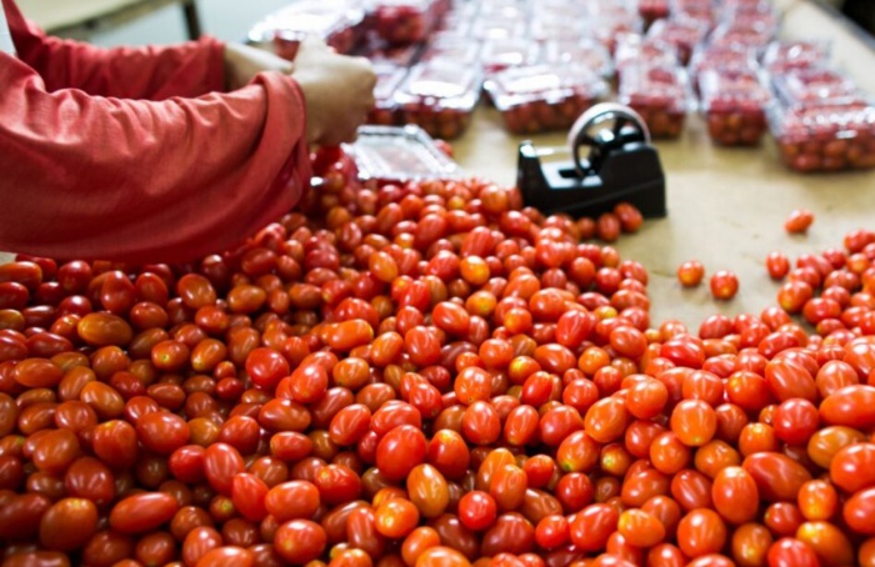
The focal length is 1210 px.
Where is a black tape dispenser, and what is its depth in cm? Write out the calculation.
Location: (598, 169)
Opposite edges: (516, 181), (658, 156)
Size in the image = √((658 − 516)² + (181 − 156)²) = 144 px
Physical size ≈ 12.9 cm
Distance from the camera = focal length × physical size / size in the image = 1210 × 12.9 / 144 = 108.4 cm
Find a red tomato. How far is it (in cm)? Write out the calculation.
Location: (143, 512)
Opposite edges: (110, 521), (178, 502)
Size in the image = √((178 − 110)² + (521 − 502)²) = 71 px
Physical size ≈ 4.4 cm
Distance from the camera = focal length × physical size / size in the image = 1210 × 4.4 / 71 = 75.0 cm
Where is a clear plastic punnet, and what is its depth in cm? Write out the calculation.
Location: (545, 96)
Opposite edges: (494, 101), (609, 89)
Size in the image = √((609 − 494)² + (101 − 89)²) = 116 px
Physical size ≈ 12.2 cm
Distance from the camera = focal length × physical size / size in the image = 1210 × 12.2 / 116 = 127.3 cm
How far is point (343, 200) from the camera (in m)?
1.062
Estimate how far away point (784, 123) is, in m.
1.193
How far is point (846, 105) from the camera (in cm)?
120.2
